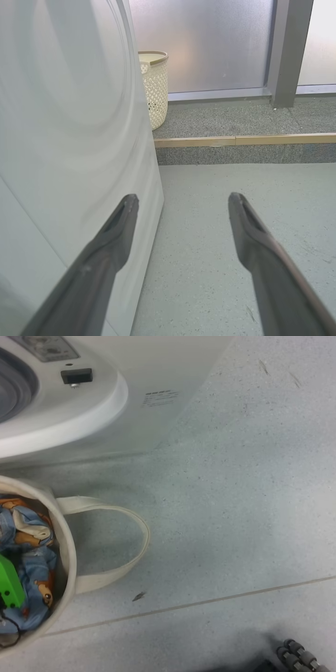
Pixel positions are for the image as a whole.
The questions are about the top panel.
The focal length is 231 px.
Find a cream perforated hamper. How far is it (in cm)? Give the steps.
Position in the image: (154, 88)
Opposite edges: (153, 51), (153, 130)
Size in pixels = 130 - 51 = 79 px
Actual size ~ 28.2 cm
Depth = focal length * actual size / size in pixels = 231 * 28.2 / 79 = 82.5 cm
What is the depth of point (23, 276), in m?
0.185
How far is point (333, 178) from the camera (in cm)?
76.7
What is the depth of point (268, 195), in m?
0.732
